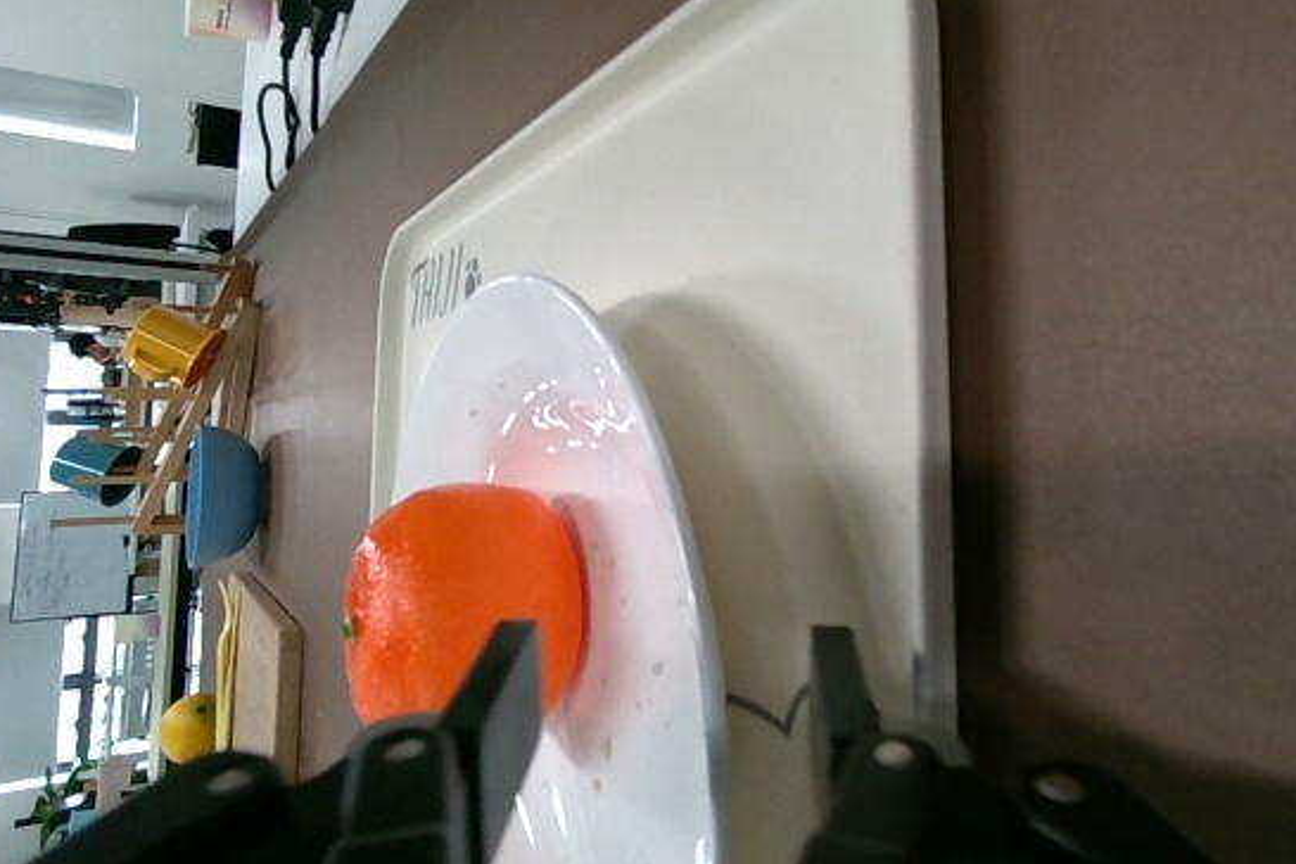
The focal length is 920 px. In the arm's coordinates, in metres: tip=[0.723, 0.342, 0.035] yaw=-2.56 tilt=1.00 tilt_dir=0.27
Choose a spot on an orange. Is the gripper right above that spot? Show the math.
Orange: at (464, 556)
Spot straight below the gripper: (832, 650)
Offset right in the image ~ -0.096 m
Offset up in the image ~ 0.015 m
Image right, in the arm's axes = (cos(yaw), sin(yaw)) = (cos(-2.56), sin(-2.56)) = (-0.836, -0.549)
Image up, in the arm's axes = (-sin(yaw), cos(yaw)) = (0.549, -0.836)
Move = offset right * image right + offset up * image up = -0.096 * (-0.836, -0.549) + 0.015 * (0.549, -0.836) = (0.088, 0.040) m
New position = tip + move = (0.723, 0.342) + (0.088, 0.040) = (0.811, 0.382) m
Distance to move = sqrt(0.088**2 + 0.040**2) = 0.097 m
Lined up (within 0.02 m)? 0.097 >= 0.02, so no
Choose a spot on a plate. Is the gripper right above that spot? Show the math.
Plate: at (528, 402)
Spot straight below the gripper: (832, 650)
Offset right in the image ~ -0.113 m
Offset up in the image ~ 0.058 m
Image right, in the arm's axes = (cos(yaw), sin(yaw)) = (cos(-2.56), sin(-2.56)) = (-0.836, -0.549)
Image up, in the arm's axes = (-sin(yaw), cos(yaw)) = (0.549, -0.836)
Move = offset right * image right + offset up * image up = -0.113 * (-0.836, -0.549) + 0.058 * (0.549, -0.836) = (0.126, 0.014) m
New position = tip + move = (0.723, 0.342) + (0.126, 0.014) = (0.849, 0.356) m
Distance to move = sqrt(0.126**2 + 0.014**2) = 0.127 m
Lined up (within 0.02 m)? 0.127 >= 0.02, so no
